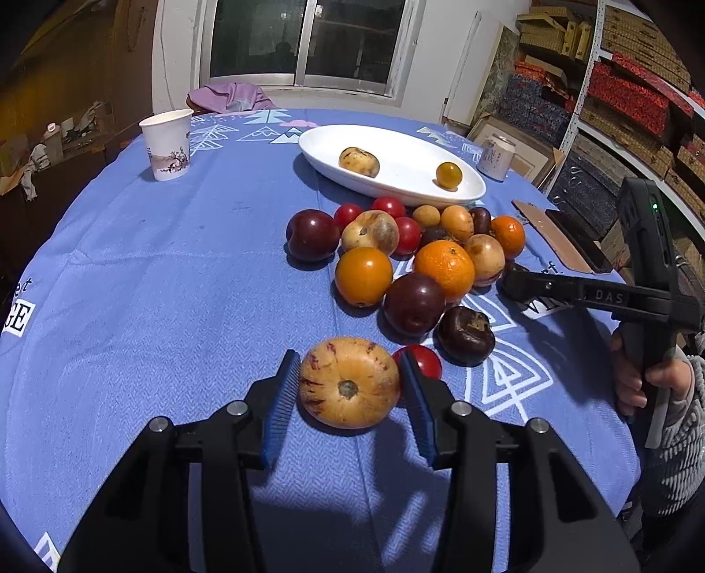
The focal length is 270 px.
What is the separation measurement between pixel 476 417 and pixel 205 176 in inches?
13.90

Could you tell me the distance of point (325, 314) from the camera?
172 millimetres

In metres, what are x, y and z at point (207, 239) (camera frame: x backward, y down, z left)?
(-0.203, -0.043, 0.118)

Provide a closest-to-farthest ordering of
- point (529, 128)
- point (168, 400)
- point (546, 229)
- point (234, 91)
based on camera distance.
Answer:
point (168, 400), point (546, 229), point (234, 91), point (529, 128)

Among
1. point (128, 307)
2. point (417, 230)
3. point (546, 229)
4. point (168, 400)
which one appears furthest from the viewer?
point (546, 229)

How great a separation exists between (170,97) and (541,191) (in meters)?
1.95

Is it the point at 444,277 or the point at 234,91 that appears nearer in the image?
the point at 444,277

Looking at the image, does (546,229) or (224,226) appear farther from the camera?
(546,229)

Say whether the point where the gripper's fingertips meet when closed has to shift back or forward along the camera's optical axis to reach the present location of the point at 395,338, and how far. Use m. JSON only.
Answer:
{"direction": "forward", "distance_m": 0.038}

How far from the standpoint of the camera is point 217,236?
8.19 inches

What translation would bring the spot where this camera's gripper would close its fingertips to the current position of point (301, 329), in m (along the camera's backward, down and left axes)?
(-0.031, -0.012, 0.028)

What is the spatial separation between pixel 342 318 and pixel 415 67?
163.9 centimetres

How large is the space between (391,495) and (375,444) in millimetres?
29

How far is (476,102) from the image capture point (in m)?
1.27

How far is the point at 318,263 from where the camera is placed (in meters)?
0.20

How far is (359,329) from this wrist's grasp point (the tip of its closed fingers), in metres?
0.04

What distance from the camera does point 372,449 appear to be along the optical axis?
118 mm

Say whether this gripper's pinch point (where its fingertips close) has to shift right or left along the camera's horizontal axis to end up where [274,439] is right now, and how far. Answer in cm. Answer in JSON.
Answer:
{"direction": "left", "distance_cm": 2.2}

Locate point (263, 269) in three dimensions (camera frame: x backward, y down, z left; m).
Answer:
(-0.190, -0.015, 0.062)

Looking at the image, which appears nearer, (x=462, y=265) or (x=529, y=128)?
(x=462, y=265)

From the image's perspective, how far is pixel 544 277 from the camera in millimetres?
164

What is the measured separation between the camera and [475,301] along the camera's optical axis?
20.7cm

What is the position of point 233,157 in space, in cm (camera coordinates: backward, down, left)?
(-33.1, -19.2, 16.6)

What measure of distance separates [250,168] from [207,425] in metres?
0.32

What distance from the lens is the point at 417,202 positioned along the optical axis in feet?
0.83

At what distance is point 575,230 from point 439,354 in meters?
0.45

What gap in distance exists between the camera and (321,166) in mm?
263
